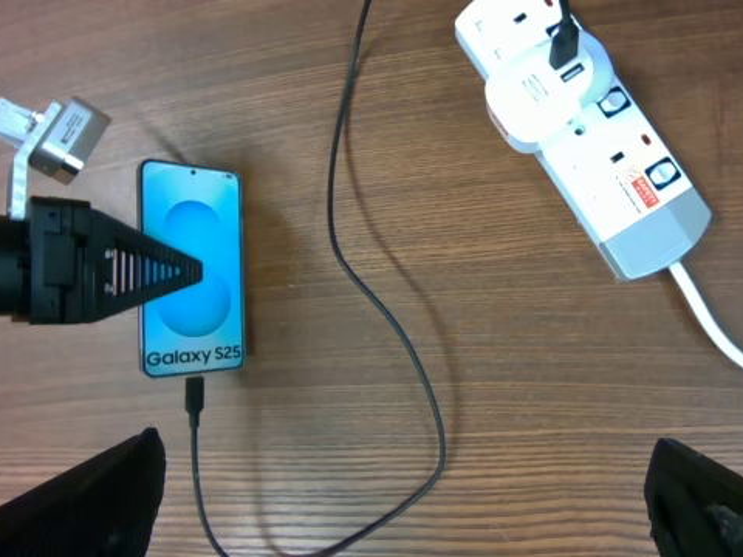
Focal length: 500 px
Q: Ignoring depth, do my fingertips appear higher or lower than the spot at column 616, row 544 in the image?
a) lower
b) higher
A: b) higher
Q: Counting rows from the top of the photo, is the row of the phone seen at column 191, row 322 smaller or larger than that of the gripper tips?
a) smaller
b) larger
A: a) smaller
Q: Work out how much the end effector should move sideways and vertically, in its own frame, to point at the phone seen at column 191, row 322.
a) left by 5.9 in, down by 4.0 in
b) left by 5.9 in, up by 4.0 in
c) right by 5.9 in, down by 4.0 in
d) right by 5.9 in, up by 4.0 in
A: a) left by 5.9 in, down by 4.0 in
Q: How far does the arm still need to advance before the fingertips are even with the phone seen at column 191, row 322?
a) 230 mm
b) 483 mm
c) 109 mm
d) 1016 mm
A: a) 230 mm
